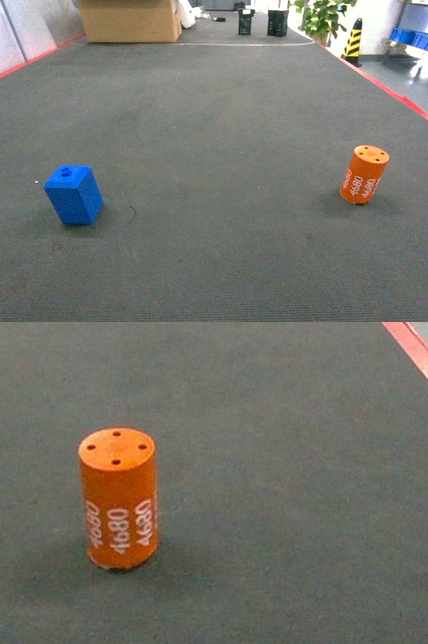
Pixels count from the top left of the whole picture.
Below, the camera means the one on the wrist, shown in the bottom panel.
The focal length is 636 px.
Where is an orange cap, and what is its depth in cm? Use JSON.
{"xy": [117, 500], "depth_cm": 36.7}
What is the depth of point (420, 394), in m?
0.612
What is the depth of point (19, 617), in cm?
36.2
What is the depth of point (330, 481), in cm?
48.1
